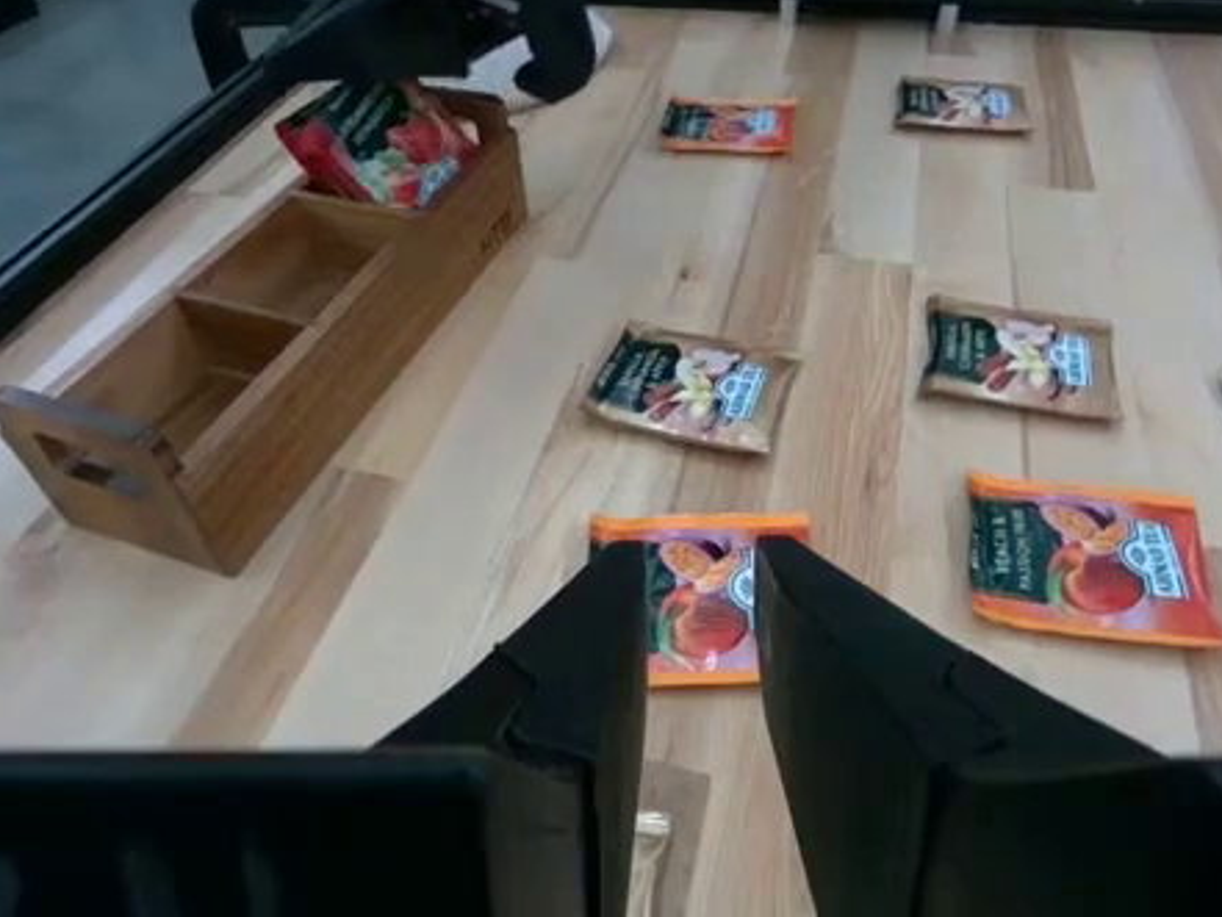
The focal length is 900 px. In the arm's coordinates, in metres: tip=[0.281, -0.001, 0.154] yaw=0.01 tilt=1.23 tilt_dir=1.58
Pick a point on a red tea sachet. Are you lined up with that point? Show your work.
Red tea sachet: pixel (375, 142)
Spot straight below the gripper: below the image
Error right in the image ≈ -0.120 m
Error up in the image ≈ 0.309 m
Image right, in the arm's axes = (cos(yaw), sin(yaw)) = (cos(0.01), sin(0.01)) = (1.000, 0.010)
Image up, in the arm's axes = (-sin(yaw), cos(yaw)) = (-0.010, 1.000)
Move = error right × image right + error up × image up = -0.120 × (1.000, 0.010) + 0.309 × (-0.010, 1.000) = (-0.123, 0.308) m
Target = tip + move = (0.281, -0.001) + (-0.123, 0.308) = (0.158, 0.307) m
Length of the move = √((-0.123)² + 0.308²) = 0.332 m
Lined up (within 0.02 m)? 0.332 ≥ 0.02, so no
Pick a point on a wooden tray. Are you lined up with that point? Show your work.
Wooden tray: pixel (272, 336)
Spot straight below the gripper: below the image
Error right in the image ≈ -0.147 m
Error up in the image ≈ 0.215 m
Image right, in the arm's axes = (cos(yaw), sin(yaw)) = (cos(0.01), sin(0.01)) = (1.000, 0.010)
Image up, in the arm's axes = (-sin(yaw), cos(yaw)) = (-0.010, 1.000)
Move = error right × image right + error up × image up = -0.147 × (1.000, 0.010) + 0.215 × (-0.010, 1.000) = (-0.149, 0.214) m
Target = tip + move = (0.281, -0.001) + (-0.149, 0.214) = (0.132, 0.213) m
Length of the move = √((-0.149)² + 0.214²) = 0.261 m
Lined up (within 0.02 m)? 0.261 ≥ 0.02, so no
